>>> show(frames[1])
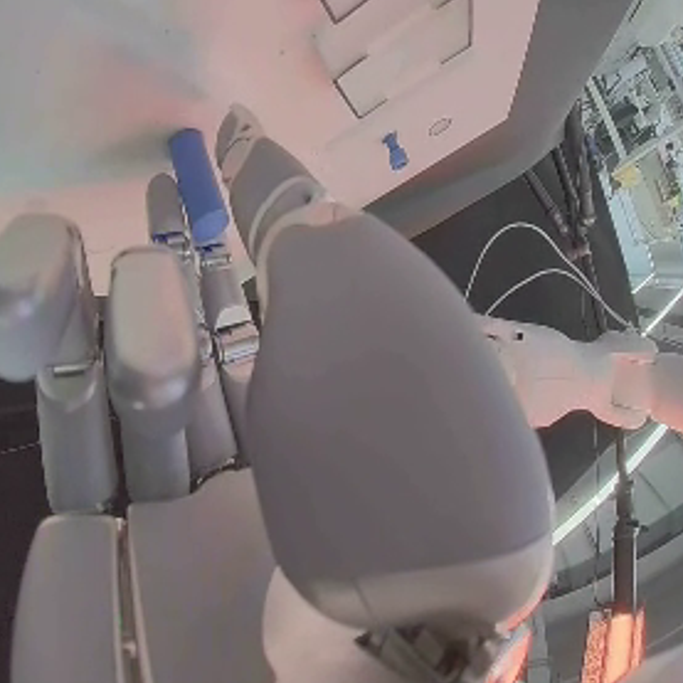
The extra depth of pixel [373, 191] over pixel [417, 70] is 19 centimetres.
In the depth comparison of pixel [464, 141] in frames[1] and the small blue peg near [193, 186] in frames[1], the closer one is the small blue peg near [193, 186] in frames[1].
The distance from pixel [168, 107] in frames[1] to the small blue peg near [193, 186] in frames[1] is 3 centimetres.
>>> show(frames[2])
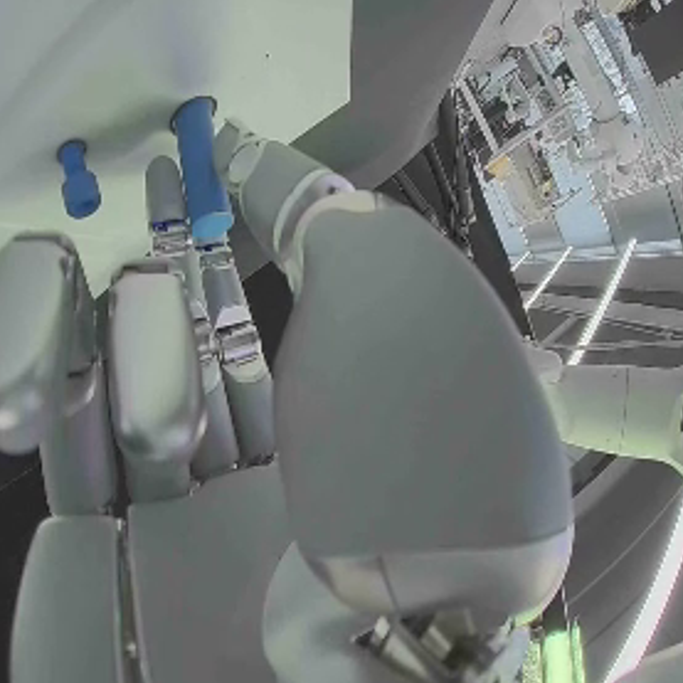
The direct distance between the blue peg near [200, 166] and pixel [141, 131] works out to 3 centimetres.
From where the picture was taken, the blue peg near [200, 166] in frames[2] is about 11 centimetres away.
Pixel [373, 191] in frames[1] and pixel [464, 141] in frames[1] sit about 11 centimetres from each other.
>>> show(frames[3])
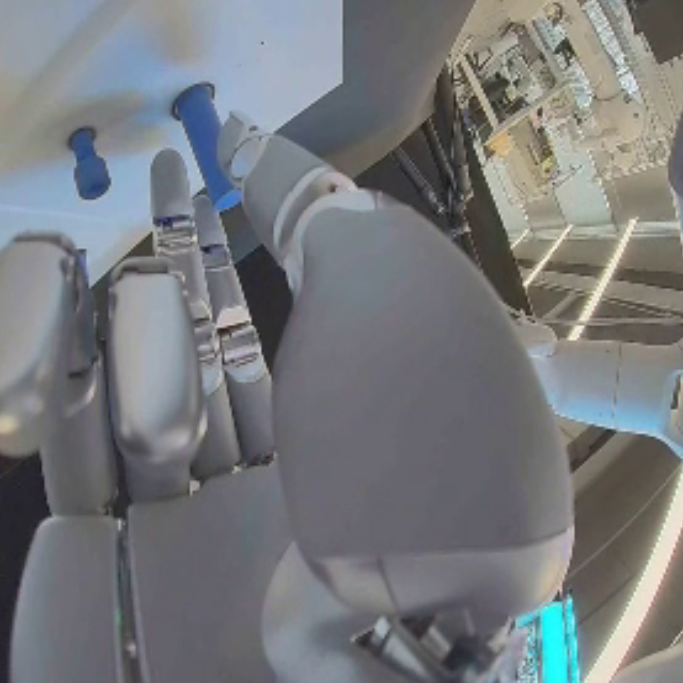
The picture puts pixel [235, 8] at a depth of 9 centimetres.
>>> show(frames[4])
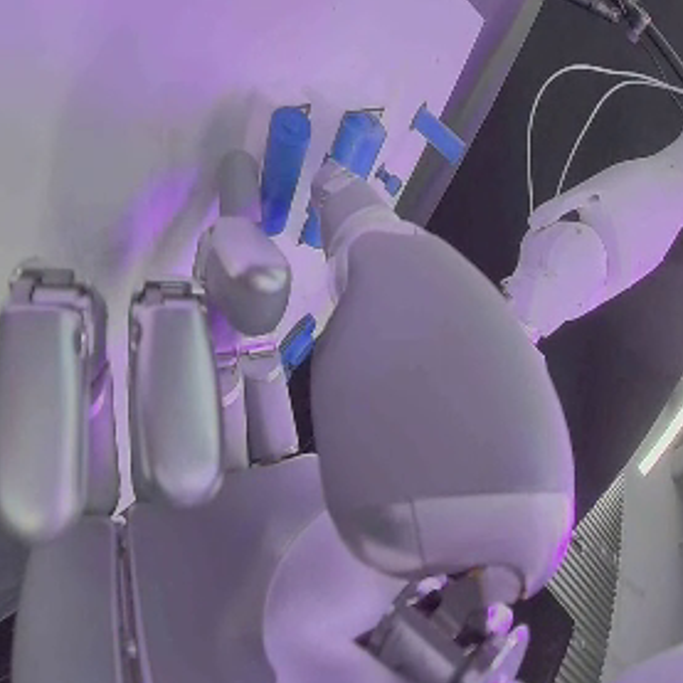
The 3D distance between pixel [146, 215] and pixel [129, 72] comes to 4 centimetres.
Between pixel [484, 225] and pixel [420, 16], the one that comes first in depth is pixel [420, 16].
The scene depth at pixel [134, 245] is 10 centimetres.
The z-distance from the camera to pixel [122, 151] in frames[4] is 7 centimetres.
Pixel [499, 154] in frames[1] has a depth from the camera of 42 centimetres.
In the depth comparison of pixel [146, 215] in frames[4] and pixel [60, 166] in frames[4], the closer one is pixel [60, 166] in frames[4].
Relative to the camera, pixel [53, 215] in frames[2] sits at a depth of 10 centimetres.
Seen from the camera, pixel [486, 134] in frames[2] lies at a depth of 251 centimetres.
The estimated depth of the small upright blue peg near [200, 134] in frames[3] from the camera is 11 centimetres.
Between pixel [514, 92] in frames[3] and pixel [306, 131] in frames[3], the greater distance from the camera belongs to pixel [514, 92] in frames[3].
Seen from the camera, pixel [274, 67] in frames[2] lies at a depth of 12 centimetres.
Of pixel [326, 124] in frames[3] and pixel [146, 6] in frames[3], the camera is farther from pixel [326, 124] in frames[3].
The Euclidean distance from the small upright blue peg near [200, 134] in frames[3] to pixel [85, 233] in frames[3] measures 10 centimetres.
